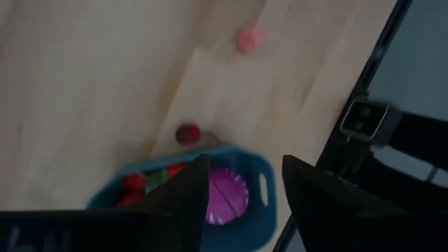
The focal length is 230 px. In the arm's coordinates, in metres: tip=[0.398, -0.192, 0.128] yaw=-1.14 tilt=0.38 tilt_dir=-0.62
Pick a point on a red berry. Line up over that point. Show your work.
Red berry: pixel (187, 133)
Where the gripper would land: (196, 129)
Error right in the picture ≈ -0.009 m
Error up in the picture ≈ -0.003 m
Picture right, in the arm's axes = (cos(yaw), sin(yaw)) = (cos(-1.14), sin(-1.14)) = (0.418, -0.909)
Picture up, in the arm's axes = (-sin(yaw), cos(yaw)) = (0.909, 0.418)
Move = error right × picture right + error up × picture up = -0.009 × (0.418, -0.909) + (-0.003) × (0.909, 0.418) = (-0.006, 0.007) m
New position = tip + move = (0.398, -0.192) + (-0.006, 0.007) = (0.392, -0.185) m
Distance to move = √((-0.006)² + 0.007²) = 0.009 m
Already lined up (within 0.02 m)? 0.009 < 0.02, so yes
